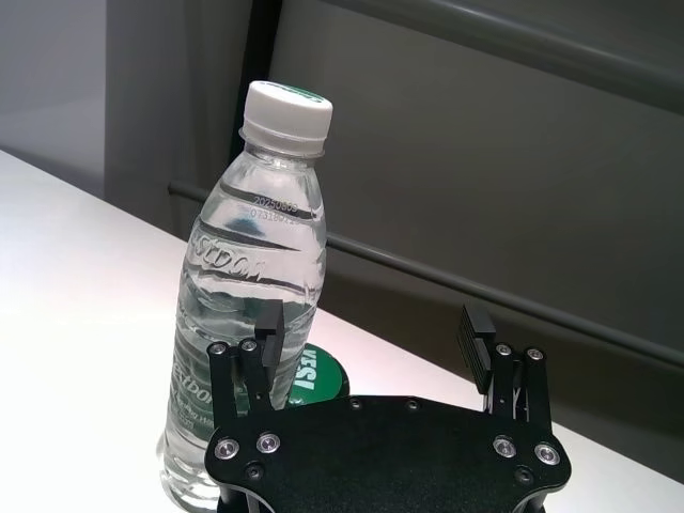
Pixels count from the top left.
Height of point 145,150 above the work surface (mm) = 36
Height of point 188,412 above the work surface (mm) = 81
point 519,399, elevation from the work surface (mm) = 167
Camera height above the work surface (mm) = 251
